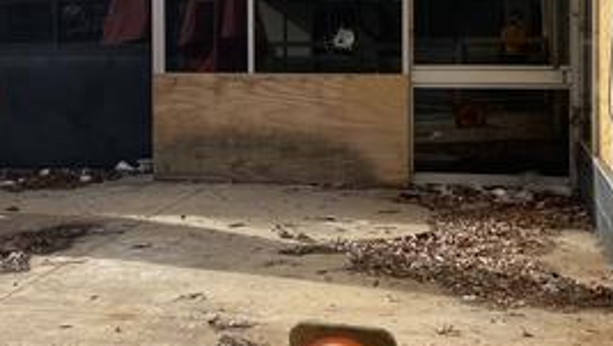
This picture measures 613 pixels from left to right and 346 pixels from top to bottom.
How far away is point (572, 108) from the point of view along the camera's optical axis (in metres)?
8.68

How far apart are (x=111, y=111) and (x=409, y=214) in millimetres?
3408

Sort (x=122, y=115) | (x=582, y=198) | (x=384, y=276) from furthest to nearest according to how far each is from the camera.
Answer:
1. (x=122, y=115)
2. (x=582, y=198)
3. (x=384, y=276)

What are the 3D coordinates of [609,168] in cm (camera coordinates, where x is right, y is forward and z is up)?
(154, 601, 3)

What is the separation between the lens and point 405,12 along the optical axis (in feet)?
29.9

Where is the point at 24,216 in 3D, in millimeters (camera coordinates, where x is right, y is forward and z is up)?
(-1934, 7643, -303)

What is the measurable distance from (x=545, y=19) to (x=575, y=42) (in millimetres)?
442

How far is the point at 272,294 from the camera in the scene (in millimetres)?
5477

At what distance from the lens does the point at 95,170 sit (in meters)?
10.1

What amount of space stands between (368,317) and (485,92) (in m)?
4.36

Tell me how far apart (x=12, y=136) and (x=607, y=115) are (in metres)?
6.08

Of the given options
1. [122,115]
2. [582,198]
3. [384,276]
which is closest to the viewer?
[384,276]

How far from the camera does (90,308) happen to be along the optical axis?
511 centimetres

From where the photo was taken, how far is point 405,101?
9.12 metres

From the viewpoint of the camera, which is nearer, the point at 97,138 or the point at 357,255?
the point at 357,255

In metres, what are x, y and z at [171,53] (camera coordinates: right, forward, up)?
(-1.15, 9.49, 1.01)

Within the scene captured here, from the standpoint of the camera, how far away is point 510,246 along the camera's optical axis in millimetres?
6704

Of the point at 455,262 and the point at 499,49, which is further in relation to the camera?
the point at 499,49

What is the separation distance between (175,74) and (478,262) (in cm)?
400

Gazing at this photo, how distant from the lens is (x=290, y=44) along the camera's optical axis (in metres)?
9.30

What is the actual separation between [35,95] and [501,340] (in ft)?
21.4

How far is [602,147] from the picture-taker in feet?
20.9

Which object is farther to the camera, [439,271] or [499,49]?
[499,49]
